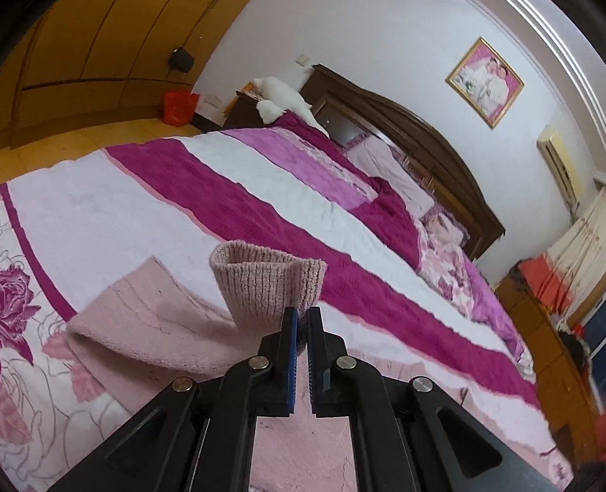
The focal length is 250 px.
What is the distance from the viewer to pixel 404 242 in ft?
2.475

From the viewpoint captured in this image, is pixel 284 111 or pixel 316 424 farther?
pixel 284 111

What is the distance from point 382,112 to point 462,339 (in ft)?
5.346

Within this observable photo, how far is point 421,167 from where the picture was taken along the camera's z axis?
1.658m

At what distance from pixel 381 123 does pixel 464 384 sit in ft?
5.670

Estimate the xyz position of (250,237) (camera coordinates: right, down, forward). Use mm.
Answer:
(-75, -12, 346)

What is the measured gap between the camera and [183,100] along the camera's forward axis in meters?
1.603

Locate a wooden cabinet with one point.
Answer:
(549, 343)

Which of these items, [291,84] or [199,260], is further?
[291,84]

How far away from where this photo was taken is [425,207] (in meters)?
1.514

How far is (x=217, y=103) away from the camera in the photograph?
179.2cm

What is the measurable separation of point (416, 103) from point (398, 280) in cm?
163.4

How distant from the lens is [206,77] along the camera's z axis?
1.692 meters

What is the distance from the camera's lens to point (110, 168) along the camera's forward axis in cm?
27.2

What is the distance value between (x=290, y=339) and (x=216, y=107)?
2263mm

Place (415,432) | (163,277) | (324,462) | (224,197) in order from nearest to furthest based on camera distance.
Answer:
(415,432), (324,462), (163,277), (224,197)

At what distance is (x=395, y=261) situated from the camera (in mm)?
631

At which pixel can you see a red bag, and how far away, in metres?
(178,107), 1.611 metres

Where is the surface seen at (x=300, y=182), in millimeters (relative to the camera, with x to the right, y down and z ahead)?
(-8, -189, 711)
